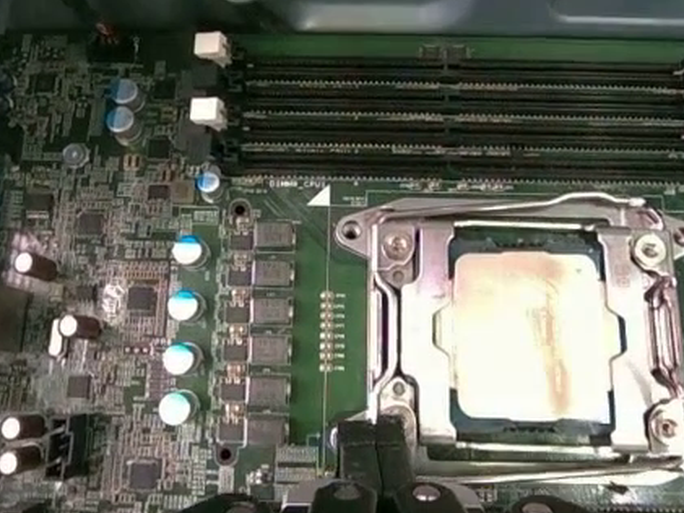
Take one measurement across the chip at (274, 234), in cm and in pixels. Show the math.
Actual span ≈ 1.1 cm
Edge pixels: (254, 234), (294, 234)
Apparent span = 294 - 254 = 40 px
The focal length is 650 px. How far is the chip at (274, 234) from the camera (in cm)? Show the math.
Depth = focal length · actual span / apparent span = 650 · 1.1 / 40 = 17.9 cm
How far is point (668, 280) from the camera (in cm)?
17.4
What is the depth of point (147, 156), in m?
0.189
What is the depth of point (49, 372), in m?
0.173
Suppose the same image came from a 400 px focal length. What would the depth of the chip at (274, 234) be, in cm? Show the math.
Depth = focal length · actual span / apparent span = 400 · 1.1 / 40 = 11.0 cm
